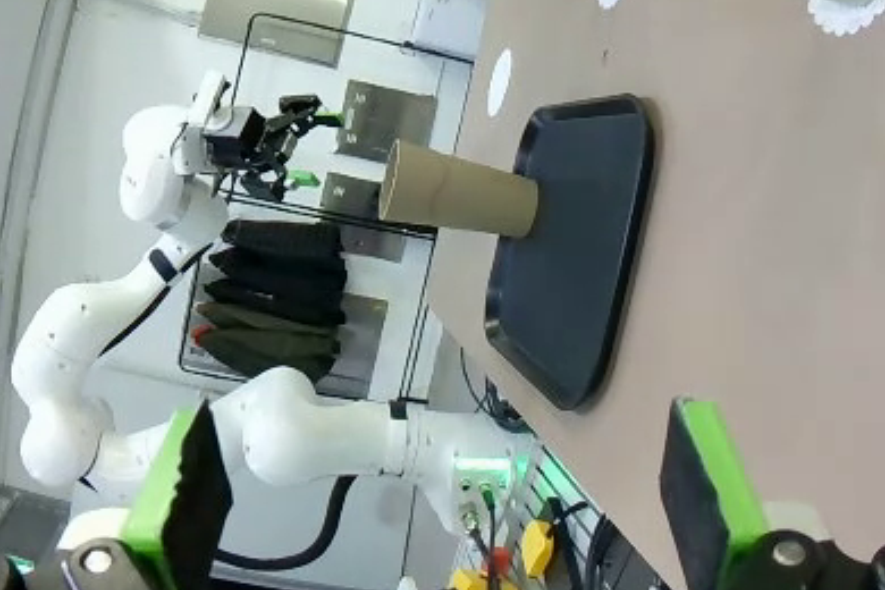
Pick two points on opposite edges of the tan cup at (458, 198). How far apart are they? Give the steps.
True size ≈ 7.1 cm
Edges: (450, 228), (469, 162)
Size in the image = sqrt((469 - 450)^2 + (228 - 162)^2) = 69 px
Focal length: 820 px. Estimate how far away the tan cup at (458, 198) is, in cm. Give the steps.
Distance = focal length * true size / size in the image = 820 * 7.1 / 69 = 84.4 cm
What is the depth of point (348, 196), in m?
4.577
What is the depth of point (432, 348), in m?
4.708
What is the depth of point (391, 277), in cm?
463.6
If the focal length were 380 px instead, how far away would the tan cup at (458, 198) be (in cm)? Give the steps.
Distance = focal length * true size / size in the image = 380 * 7.1 / 69 = 39.1 cm
